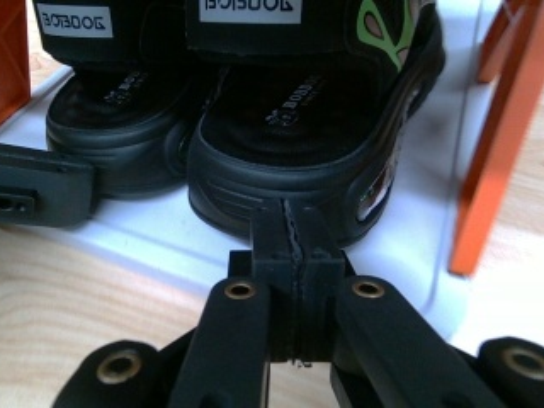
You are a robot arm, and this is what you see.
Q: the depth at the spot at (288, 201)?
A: 9.6 centimetres
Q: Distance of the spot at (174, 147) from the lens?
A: 14.9 centimetres
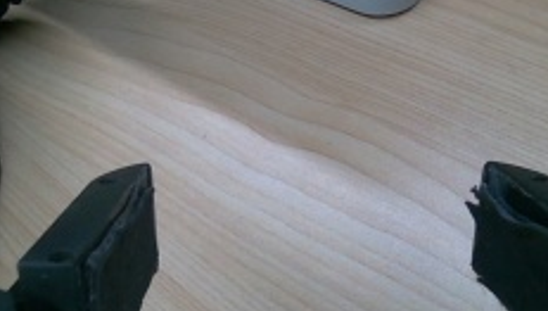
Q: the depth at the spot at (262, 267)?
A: 19.2 centimetres
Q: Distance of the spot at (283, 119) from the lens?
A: 22.7 centimetres
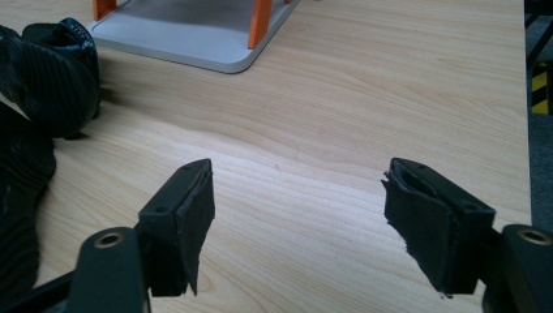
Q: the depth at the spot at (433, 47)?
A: 31.0 centimetres
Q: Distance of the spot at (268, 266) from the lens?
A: 19.0 centimetres
